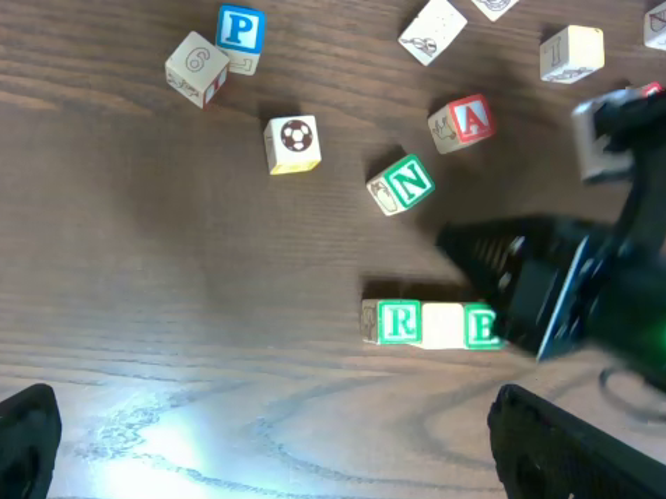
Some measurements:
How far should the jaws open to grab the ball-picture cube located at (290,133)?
Maybe 34 mm.
